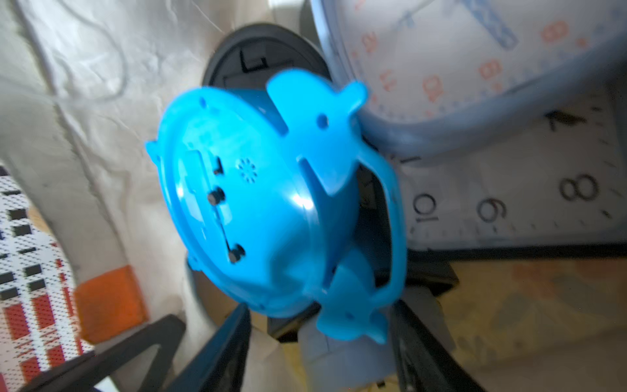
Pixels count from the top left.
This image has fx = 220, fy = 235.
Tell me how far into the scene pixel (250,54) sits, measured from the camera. 12.7 cm
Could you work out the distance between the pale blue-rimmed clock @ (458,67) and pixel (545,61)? 2.2 cm
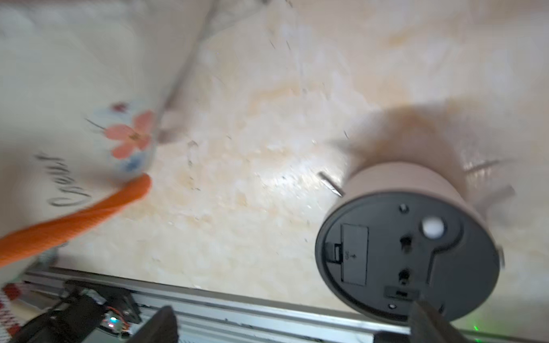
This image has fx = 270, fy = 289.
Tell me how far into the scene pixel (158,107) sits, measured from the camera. 18.7 cm
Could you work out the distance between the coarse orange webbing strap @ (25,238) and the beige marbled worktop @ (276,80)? 18.8 cm
